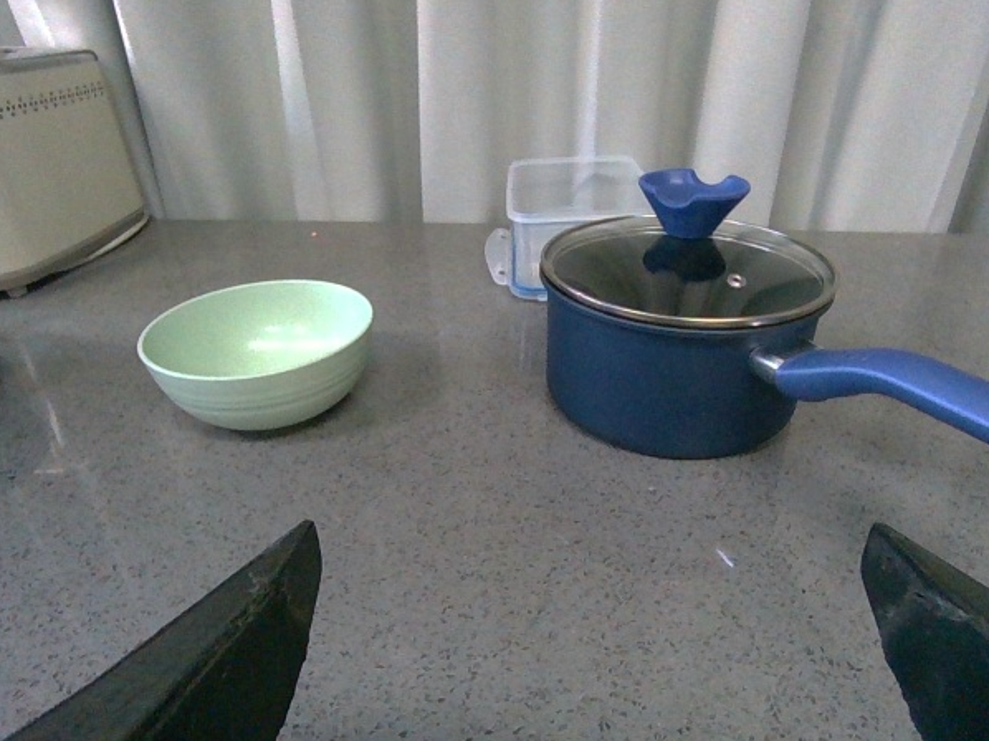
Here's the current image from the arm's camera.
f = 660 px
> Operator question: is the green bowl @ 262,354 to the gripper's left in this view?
yes
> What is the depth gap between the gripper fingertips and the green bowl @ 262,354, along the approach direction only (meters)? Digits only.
0.327
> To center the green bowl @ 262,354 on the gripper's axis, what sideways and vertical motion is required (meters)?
0.190 to the left, then 0.135 down
